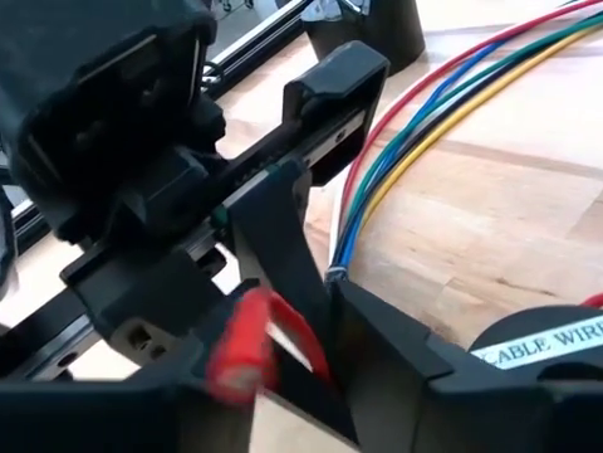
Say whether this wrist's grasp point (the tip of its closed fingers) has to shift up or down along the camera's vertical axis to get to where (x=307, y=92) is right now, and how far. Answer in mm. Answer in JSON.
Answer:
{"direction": "up", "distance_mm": 62}

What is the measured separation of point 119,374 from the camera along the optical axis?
257 millimetres

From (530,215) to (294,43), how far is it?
1.555 feet

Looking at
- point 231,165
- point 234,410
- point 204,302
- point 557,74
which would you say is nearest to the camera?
point 234,410

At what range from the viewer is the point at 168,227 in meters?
0.119

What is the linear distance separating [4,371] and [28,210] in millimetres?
471

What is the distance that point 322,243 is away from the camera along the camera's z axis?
0.892ft

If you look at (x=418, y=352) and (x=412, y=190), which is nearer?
(x=418, y=352)

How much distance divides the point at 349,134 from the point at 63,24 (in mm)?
118

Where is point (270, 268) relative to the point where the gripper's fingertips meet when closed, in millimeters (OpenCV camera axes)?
(-9, -6, 6)

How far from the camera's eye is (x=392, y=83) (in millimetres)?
391

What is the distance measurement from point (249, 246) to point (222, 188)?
0.082 ft

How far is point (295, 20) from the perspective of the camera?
24.29 inches

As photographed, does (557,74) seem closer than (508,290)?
No

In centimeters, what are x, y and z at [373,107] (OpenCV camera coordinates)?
(2.8, -4.7, 16.4)

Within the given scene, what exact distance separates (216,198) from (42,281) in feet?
1.181

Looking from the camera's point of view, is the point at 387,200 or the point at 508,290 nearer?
the point at 508,290

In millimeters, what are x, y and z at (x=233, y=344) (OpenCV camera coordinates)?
(-12, 20, 67)

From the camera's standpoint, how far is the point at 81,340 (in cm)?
11.5

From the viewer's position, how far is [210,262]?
0.462 ft

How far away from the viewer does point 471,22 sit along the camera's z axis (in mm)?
413

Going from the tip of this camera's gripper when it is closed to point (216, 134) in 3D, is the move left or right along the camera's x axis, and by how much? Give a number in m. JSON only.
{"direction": "left", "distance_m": 0.027}

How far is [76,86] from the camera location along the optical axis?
7.8cm

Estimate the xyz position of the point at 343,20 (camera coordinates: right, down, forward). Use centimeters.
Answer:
(3.6, -18.2, 36.4)

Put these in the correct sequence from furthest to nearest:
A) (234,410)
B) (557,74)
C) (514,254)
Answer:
1. (557,74)
2. (514,254)
3. (234,410)

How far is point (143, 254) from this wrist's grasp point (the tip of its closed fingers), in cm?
4.7

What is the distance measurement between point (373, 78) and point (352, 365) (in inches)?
3.92
